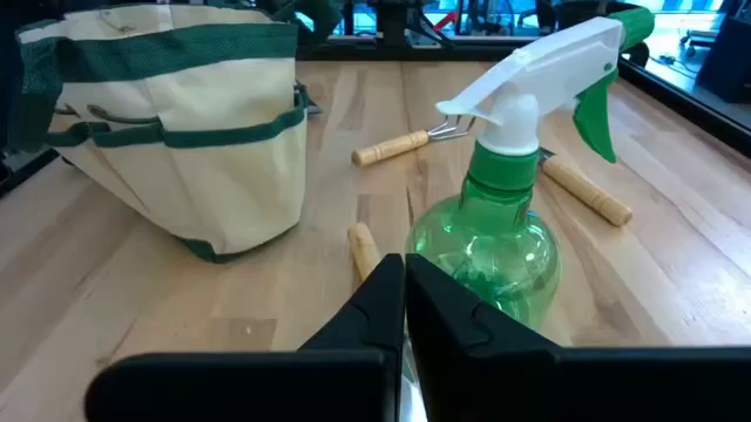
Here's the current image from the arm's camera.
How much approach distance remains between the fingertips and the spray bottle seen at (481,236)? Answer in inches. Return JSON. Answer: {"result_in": 3.0}
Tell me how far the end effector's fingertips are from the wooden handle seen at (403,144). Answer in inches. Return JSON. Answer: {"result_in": 11.6}
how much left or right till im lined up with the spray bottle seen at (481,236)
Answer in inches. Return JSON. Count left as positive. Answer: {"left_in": -1.7}
